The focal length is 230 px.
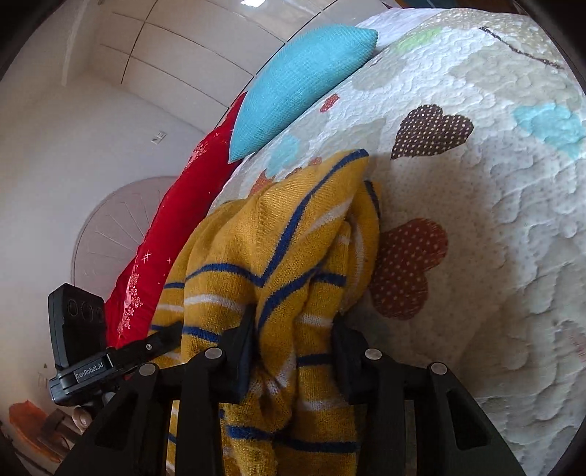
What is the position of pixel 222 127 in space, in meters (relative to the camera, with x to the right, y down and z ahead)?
(-0.286, -0.539, 0.832)

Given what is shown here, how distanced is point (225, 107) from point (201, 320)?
231.9 cm

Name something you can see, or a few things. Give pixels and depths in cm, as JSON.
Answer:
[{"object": "sweater", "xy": [278, 253], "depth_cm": 10.6}]

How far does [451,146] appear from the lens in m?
0.110

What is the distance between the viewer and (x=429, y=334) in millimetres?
86

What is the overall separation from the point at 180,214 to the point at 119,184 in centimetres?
131.0

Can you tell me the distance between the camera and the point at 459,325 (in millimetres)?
76

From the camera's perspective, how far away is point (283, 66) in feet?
1.061

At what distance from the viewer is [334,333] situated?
9.2 cm

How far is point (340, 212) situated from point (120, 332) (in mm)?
729

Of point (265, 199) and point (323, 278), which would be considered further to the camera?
point (265, 199)

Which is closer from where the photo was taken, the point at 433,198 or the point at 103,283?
the point at 433,198

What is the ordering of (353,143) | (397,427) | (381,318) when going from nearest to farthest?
(397,427) < (381,318) < (353,143)

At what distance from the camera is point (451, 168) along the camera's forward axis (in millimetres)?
108

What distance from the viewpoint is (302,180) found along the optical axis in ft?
0.403

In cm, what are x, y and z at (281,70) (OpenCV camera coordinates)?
(-1.6, -35.3, 33.0)

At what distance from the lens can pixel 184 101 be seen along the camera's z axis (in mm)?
1718

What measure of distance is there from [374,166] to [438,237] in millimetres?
93
